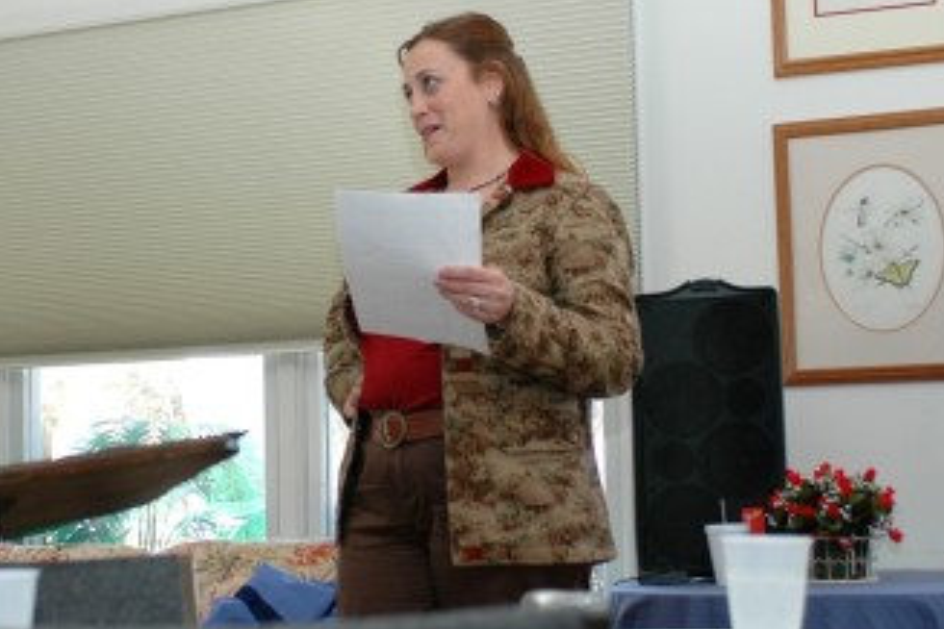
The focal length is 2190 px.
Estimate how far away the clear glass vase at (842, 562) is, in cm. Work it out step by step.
Opposite edges: (810, 560), (875, 560)
Actual size ≈ 11.4 cm
Size in pixels = 875 - 810 = 65 px
Distance from the camera = focal length · actual size / size in pixels = 2190 · 11.4 / 65 = 384.1 cm
